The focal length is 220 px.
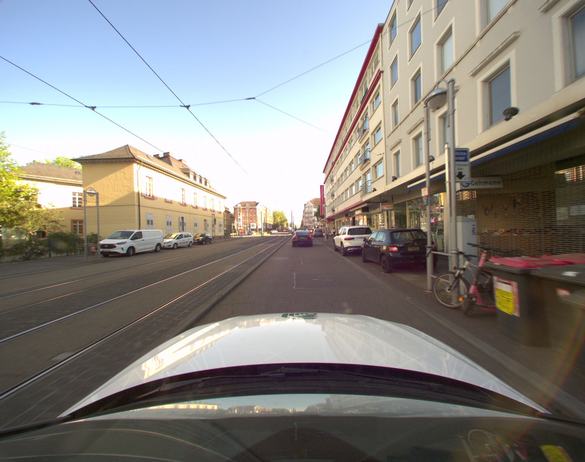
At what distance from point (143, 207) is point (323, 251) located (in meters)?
20.2

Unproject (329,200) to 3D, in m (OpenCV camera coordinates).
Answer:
(7.21, -6.20, 47.78)

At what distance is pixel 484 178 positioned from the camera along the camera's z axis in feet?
22.0

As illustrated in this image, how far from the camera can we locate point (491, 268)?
318 centimetres

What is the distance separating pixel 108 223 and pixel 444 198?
28.3m

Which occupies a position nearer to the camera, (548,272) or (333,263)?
(548,272)

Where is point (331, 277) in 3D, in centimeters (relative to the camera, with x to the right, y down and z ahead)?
(107, 147, 675)

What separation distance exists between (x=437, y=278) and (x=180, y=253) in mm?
16993

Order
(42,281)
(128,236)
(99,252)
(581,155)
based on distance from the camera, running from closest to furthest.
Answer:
(581,155) → (42,281) → (99,252) → (128,236)

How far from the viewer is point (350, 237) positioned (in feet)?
38.1

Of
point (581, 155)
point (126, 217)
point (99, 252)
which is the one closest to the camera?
point (581, 155)

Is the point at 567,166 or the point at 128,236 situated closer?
the point at 567,166

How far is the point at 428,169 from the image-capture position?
5036mm

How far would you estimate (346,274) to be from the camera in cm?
721

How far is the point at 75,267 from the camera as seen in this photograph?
11291 millimetres

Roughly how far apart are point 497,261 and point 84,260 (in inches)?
763

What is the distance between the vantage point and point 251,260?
10563mm

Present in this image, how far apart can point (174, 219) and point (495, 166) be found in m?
31.4

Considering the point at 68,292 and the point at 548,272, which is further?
the point at 68,292

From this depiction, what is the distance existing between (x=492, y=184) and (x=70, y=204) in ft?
148

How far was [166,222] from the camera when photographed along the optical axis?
27160 millimetres

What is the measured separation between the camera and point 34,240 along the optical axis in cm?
2093

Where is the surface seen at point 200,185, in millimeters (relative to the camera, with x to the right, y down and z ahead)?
(-15515, -6998, 35236)
